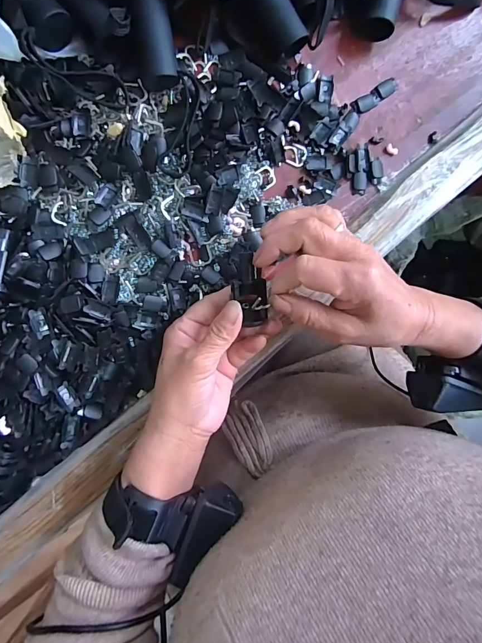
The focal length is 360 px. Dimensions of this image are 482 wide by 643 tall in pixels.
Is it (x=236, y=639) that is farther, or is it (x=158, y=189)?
(x=158, y=189)

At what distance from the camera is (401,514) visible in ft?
0.683

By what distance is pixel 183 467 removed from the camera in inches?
10.62

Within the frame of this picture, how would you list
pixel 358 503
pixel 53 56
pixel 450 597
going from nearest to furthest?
pixel 450 597, pixel 358 503, pixel 53 56

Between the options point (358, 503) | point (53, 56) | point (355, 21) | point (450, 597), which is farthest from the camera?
point (355, 21)

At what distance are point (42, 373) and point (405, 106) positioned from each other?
1.314ft

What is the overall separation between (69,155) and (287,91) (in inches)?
7.60

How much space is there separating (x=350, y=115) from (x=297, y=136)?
0.056 meters

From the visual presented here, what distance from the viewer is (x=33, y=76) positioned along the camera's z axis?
9.62 inches

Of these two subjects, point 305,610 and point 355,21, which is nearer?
point 305,610

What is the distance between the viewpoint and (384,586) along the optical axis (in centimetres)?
19.2

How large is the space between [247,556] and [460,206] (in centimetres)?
66.3

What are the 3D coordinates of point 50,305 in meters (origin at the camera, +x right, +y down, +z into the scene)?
(-0.150, -0.014, 0.272)

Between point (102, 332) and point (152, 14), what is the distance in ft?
0.812

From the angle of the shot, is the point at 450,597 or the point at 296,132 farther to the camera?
the point at 296,132

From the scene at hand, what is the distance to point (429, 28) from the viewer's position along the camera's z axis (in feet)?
1.027

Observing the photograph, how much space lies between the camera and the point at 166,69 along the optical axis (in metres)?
0.255

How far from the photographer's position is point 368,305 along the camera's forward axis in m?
0.226

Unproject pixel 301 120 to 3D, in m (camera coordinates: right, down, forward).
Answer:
(0.052, -0.176, 0.296)

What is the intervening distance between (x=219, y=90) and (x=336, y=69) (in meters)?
0.111

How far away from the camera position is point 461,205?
641 millimetres

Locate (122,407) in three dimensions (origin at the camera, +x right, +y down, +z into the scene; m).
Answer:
(-0.106, 0.074, 0.319)

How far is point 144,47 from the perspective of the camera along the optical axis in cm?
24.9
